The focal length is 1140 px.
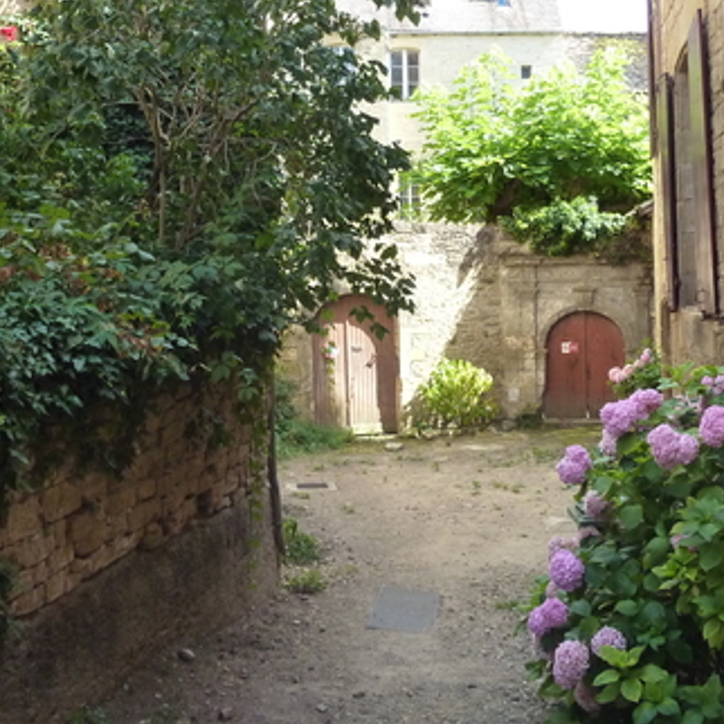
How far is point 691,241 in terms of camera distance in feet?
21.6

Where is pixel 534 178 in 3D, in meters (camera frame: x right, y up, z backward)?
(2.27, 2.42, -14.97)

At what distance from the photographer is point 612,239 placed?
570 inches

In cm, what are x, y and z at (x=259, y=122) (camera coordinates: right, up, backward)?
(-52, 121, -570)

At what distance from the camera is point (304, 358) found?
1456cm

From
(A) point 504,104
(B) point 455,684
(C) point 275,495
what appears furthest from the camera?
(A) point 504,104

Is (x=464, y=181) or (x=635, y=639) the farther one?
(x=464, y=181)

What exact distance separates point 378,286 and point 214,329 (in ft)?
2.96

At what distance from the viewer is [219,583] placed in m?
6.27

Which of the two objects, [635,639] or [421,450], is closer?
[635,639]

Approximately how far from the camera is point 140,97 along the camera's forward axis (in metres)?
5.83

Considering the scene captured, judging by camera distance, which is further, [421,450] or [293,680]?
[421,450]

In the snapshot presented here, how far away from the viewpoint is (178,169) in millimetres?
5982

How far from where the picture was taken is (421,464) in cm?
1245

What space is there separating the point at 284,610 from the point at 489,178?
31.1ft

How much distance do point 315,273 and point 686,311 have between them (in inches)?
107

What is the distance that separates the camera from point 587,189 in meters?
15.2

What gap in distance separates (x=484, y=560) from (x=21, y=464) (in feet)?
15.5

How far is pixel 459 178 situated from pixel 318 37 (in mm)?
10052

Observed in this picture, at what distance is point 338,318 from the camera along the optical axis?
15.0 metres

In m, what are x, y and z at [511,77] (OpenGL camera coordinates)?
(2.26, 4.30, -17.05)

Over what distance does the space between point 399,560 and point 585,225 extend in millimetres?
7450

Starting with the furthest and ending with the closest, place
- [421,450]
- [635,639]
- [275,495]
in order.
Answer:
[421,450] → [275,495] → [635,639]
